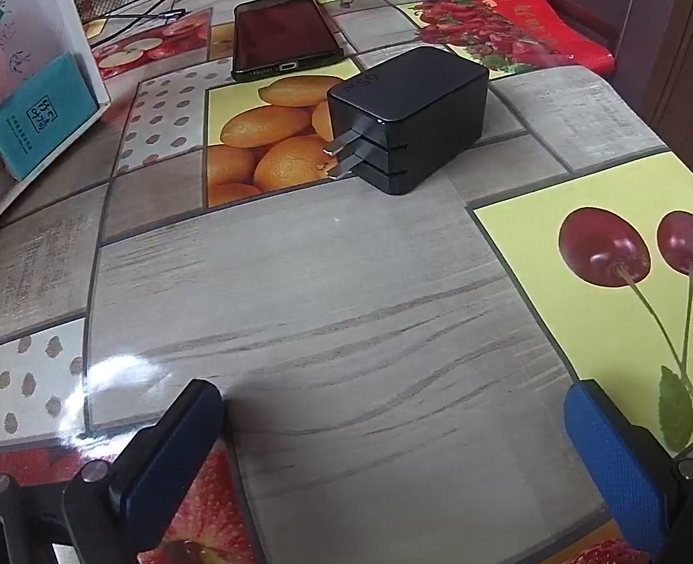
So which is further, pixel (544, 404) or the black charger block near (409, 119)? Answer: the black charger block near (409, 119)
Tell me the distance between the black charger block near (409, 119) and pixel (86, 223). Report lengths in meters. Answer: 0.15 m
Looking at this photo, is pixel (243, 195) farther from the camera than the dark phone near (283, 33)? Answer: no
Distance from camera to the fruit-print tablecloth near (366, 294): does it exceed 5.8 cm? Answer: yes
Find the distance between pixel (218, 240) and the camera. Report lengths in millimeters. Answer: 152 mm
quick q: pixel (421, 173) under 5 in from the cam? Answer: no
